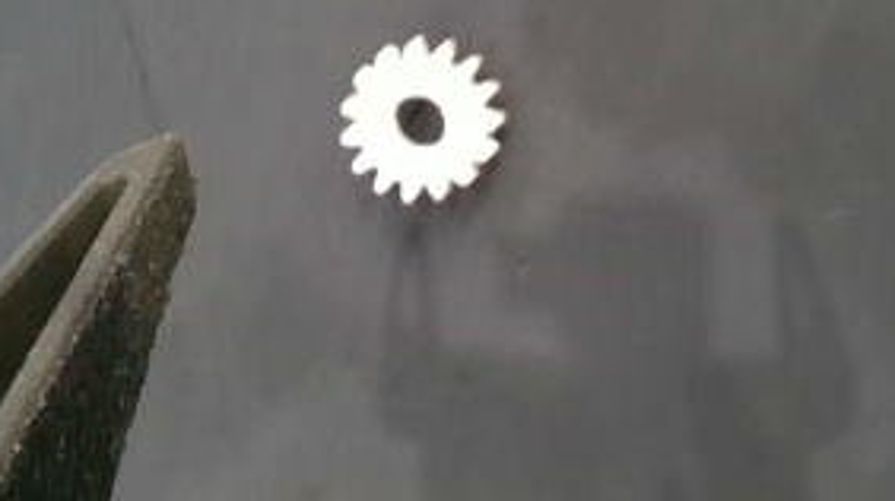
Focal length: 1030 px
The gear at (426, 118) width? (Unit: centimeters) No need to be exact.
It's about 4 centimeters across.

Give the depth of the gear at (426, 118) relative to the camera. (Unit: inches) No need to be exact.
About 11 inches.

